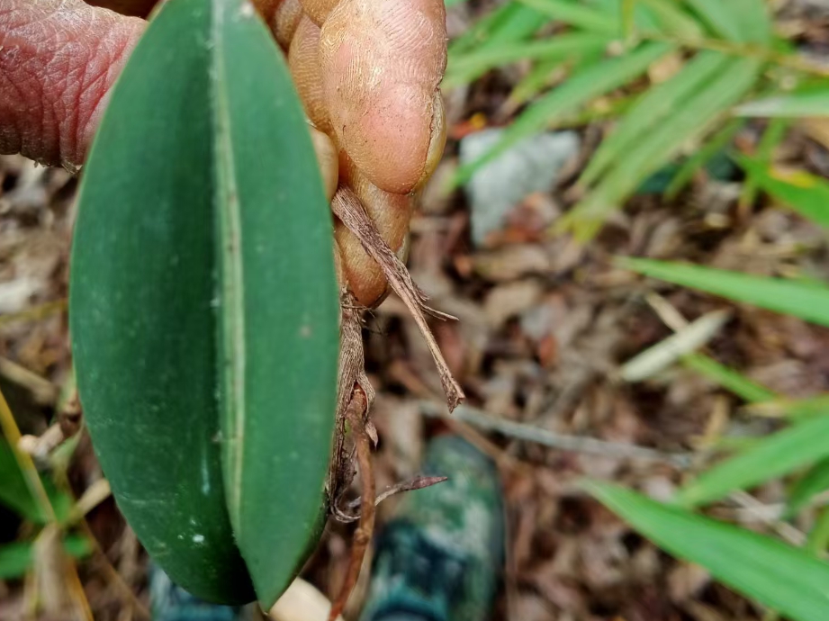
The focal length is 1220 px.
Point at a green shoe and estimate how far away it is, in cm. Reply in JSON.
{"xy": [443, 546], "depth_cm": 110.0}
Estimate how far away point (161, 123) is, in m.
0.40
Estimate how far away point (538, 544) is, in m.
1.05
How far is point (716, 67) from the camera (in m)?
0.88
